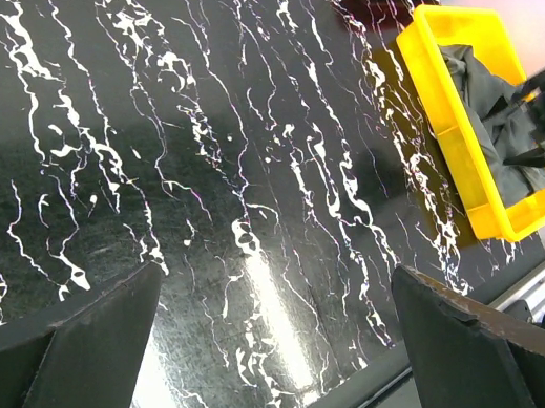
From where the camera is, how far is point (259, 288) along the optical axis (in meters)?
0.411

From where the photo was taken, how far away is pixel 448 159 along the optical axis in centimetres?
62.5

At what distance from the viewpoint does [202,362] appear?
1.187 feet

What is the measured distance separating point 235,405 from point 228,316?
3.17 inches

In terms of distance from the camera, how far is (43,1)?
385mm

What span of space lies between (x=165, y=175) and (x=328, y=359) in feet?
0.832

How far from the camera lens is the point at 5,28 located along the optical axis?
1.184ft

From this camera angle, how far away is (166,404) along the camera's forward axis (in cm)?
33.7

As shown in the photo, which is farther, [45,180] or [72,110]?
[72,110]

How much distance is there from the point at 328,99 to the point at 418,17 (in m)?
0.207

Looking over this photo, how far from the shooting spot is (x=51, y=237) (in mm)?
331

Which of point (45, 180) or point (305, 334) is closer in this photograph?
point (45, 180)

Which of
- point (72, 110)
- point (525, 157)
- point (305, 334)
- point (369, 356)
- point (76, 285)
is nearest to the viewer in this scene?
point (76, 285)

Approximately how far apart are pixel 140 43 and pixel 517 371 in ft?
1.440

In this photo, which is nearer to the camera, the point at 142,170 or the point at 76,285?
the point at 76,285

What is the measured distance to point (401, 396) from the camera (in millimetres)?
460

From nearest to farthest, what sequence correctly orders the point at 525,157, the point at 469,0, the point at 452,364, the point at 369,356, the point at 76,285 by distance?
1. the point at 452,364
2. the point at 76,285
3. the point at 369,356
4. the point at 525,157
5. the point at 469,0

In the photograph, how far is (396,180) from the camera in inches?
22.16

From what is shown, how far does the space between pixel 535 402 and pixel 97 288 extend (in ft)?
0.346

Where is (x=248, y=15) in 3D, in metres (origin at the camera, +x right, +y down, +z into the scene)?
(-0.029, -0.231, 0.510)

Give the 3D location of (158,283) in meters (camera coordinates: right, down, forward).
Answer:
(-0.042, 0.030, 0.151)

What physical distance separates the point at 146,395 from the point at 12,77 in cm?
29.0

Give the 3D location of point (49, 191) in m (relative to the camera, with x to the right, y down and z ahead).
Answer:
(-0.184, -0.010, 0.340)
